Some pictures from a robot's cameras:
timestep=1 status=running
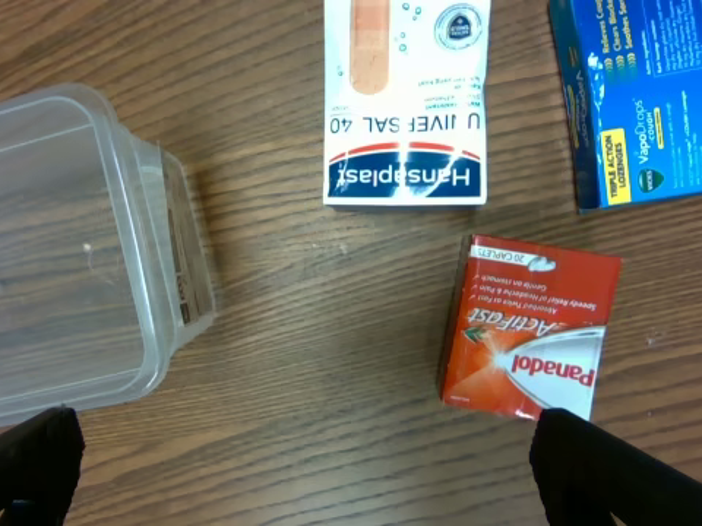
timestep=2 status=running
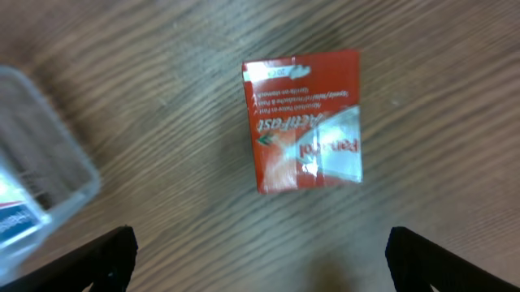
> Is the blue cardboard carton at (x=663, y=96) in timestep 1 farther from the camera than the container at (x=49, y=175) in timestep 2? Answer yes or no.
yes
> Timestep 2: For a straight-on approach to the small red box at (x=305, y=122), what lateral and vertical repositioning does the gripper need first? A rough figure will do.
right: 1in, up: 1in
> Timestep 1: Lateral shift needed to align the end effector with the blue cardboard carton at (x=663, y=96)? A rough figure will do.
right: 7in
